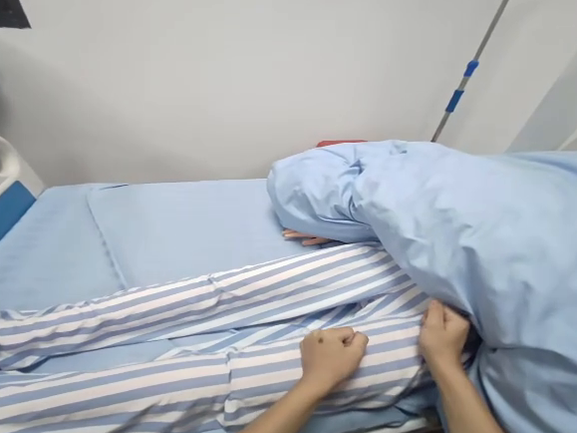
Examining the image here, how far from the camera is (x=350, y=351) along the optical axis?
0.372 meters

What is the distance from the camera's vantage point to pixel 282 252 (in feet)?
2.539

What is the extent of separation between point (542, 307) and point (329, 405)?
324 millimetres

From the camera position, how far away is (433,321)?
0.403 m

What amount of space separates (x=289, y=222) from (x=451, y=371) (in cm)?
52.0

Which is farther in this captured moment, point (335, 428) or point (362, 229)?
point (362, 229)

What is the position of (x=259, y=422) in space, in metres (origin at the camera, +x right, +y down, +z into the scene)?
(-0.029, 0.279, 0.302)

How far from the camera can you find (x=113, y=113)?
49.66 inches

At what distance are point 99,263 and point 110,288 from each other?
9.8 centimetres

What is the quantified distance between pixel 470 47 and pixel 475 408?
1473 millimetres

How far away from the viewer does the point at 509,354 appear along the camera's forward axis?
0.335 m

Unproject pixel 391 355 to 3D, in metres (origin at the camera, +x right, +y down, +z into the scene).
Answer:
(0.146, 0.259, 0.418)

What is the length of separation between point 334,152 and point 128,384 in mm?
662

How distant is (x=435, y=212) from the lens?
1.434ft

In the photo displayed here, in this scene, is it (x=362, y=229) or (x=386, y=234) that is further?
(x=362, y=229)

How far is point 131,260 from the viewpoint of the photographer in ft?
2.307

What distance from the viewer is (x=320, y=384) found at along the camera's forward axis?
0.339 metres

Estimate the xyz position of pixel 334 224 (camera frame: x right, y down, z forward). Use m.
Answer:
(0.101, 0.025, 0.663)

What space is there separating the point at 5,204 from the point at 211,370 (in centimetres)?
76.8

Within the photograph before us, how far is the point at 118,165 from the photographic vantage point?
140.6cm
